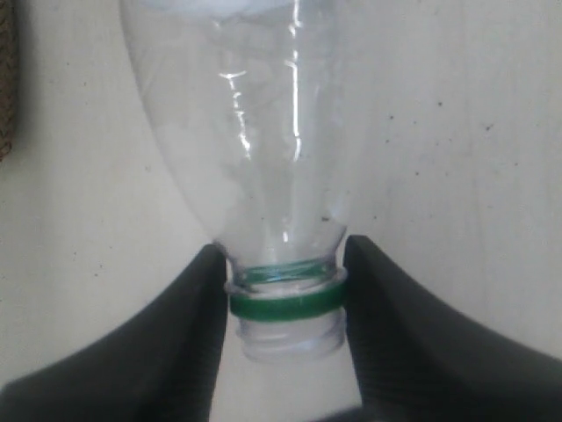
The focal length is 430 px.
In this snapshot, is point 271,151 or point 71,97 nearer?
point 271,151

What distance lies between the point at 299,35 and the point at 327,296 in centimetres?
9.3

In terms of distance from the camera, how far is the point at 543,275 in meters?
0.124

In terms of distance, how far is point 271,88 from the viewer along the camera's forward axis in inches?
6.32

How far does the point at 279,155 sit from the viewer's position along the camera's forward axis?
16.0 centimetres

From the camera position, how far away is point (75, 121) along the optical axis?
0.707 ft

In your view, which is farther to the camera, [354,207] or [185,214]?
[185,214]

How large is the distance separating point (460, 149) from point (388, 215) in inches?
1.20

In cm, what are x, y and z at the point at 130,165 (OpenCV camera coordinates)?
(-6.9, -1.2, 20.0)

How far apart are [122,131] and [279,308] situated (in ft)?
0.428

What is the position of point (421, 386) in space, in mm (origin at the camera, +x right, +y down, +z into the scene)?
(24, 32, 73)

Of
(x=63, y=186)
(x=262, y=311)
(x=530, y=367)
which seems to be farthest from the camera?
(x=63, y=186)

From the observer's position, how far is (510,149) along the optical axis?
125 millimetres

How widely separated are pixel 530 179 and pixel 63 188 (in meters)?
0.209

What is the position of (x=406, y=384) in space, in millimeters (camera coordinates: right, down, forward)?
(23, 35, 79)

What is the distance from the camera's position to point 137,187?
7.85 inches

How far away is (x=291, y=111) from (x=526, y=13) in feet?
0.250

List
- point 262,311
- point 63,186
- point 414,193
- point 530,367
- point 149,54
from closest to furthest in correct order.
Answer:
1. point 530,367
2. point 262,311
3. point 414,193
4. point 149,54
5. point 63,186

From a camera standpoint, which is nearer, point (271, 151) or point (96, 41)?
point (271, 151)

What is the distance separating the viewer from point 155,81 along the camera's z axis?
186 mm

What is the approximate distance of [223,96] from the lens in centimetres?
16.9

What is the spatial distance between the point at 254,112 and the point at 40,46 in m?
0.132

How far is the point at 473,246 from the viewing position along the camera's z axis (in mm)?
132
